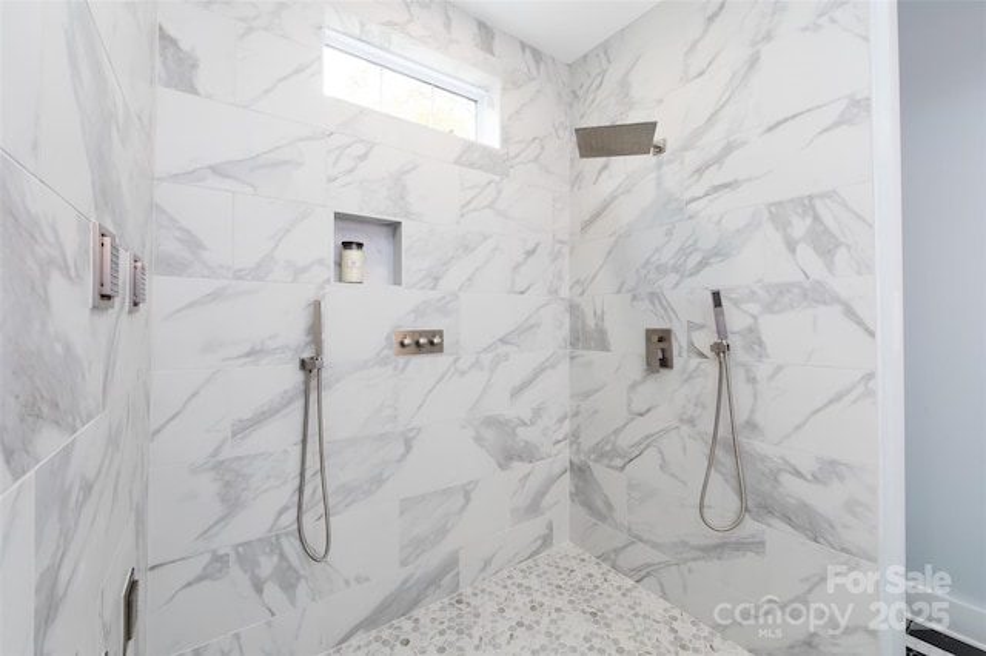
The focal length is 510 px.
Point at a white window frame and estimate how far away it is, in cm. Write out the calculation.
Pixel: (416, 74)
Edge pixels: (325, 31), (489, 117)
Apparent span = √((489 - 325)² + (117 - 31)²) = 185 px
Actual span ≈ 71.7 cm
Distance = focal length · actual span / apparent span = 510 · 71.7 / 185 = 197.7 cm
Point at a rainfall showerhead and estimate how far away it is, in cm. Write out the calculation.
Pixel: (620, 140)
Edge pixels: (576, 140), (663, 139)
Apparent span = √((663 - 576)² + (140 - 139)²) = 87 px
Actual span ≈ 30.0 cm
Distance = focal length · actual span / apparent span = 510 · 30.0 / 87 = 175.9 cm
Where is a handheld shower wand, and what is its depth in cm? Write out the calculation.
Pixel: (316, 374)
Edge pixels: (313, 559), (316, 301)
Apparent span = √((316 - 313)² + (559 - 301)²) = 258 px
Actual span ≈ 82.6 cm
Distance = focal length · actual span / apparent span = 510 · 82.6 / 258 = 163.3 cm
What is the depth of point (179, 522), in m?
1.46
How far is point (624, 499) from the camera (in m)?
2.08
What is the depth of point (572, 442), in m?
2.32
